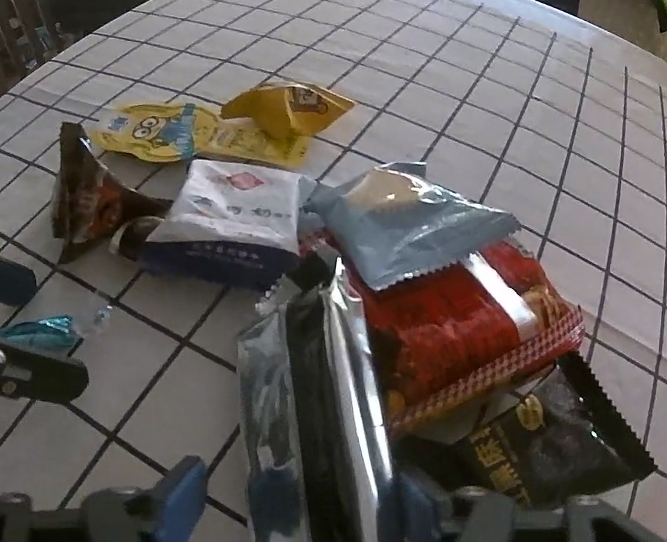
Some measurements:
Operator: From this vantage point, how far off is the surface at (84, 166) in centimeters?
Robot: 20.5
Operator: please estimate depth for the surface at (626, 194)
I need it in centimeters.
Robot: 29.4
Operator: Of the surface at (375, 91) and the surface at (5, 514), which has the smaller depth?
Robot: surface at (5, 514)
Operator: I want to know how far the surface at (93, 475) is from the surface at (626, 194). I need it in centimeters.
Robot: 33.2
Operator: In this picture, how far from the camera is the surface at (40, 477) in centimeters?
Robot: 15.8
